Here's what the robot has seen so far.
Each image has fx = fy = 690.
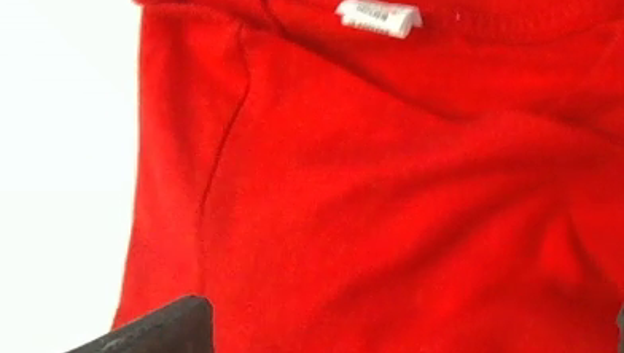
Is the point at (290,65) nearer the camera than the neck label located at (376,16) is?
nope
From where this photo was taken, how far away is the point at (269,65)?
approximately 30.6 cm
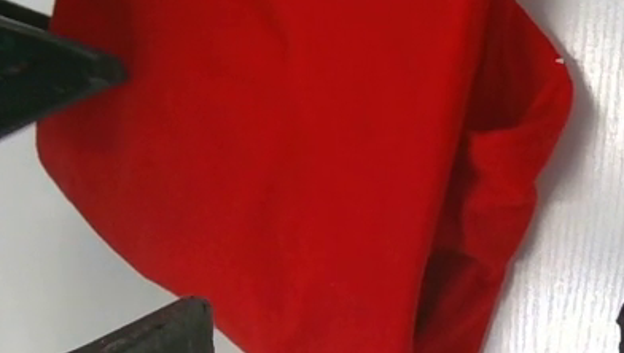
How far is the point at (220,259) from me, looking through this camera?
approximately 31.0 cm
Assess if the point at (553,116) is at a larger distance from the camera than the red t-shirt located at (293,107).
nope
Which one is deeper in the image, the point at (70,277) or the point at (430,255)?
the point at (70,277)
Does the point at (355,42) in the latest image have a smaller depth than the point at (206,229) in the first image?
yep
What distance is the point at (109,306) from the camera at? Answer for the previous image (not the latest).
approximately 35.2 cm
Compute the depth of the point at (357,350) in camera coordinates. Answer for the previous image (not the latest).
approximately 25.0 cm
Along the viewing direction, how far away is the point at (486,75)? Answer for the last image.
approximately 23.4 cm
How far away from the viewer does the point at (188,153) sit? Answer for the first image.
approximately 31.6 cm
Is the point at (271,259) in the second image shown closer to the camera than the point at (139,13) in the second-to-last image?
yep
